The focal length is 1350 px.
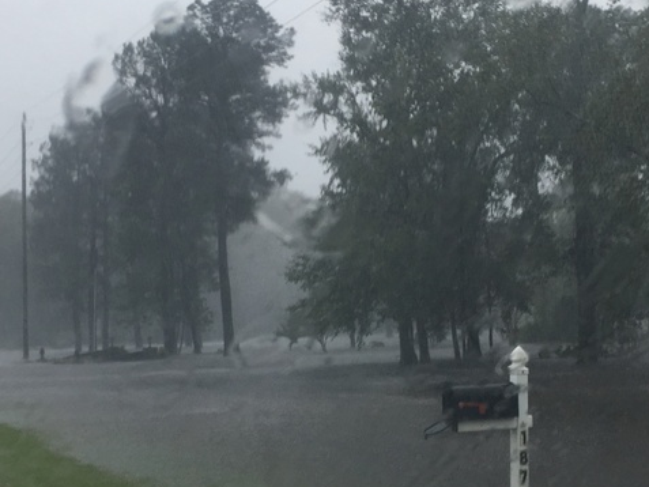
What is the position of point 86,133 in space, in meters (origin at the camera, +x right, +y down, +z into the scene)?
(-10.96, -5.05, 62.83)

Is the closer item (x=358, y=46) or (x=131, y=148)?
(x=358, y=46)

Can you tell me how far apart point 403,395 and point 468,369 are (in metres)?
5.45

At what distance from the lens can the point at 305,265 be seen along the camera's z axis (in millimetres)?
35808

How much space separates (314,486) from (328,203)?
1967cm

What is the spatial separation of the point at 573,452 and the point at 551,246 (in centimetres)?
1371

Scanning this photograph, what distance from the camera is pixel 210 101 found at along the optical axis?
1897 inches

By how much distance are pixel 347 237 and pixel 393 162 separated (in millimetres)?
3032

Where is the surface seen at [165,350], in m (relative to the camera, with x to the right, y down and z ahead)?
(-7.03, 4.72, 60.11)

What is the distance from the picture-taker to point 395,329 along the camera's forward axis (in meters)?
36.0

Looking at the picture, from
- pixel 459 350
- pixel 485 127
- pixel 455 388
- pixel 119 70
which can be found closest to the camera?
pixel 455 388

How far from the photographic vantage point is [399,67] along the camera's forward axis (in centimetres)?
3000

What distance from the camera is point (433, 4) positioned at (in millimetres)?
35795

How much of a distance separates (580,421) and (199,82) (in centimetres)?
3232

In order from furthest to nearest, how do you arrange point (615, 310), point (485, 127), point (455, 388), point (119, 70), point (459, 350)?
point (119, 70)
point (459, 350)
point (485, 127)
point (615, 310)
point (455, 388)

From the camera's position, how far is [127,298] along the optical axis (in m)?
66.4

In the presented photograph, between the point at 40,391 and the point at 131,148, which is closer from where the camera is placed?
the point at 40,391

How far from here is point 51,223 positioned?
247ft

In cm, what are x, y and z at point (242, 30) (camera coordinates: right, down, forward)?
(-275, -718, 4588)

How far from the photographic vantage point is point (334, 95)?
32.5 m

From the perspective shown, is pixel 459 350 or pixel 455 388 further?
pixel 459 350

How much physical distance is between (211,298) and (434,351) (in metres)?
29.0

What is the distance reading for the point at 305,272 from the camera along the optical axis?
3571 cm
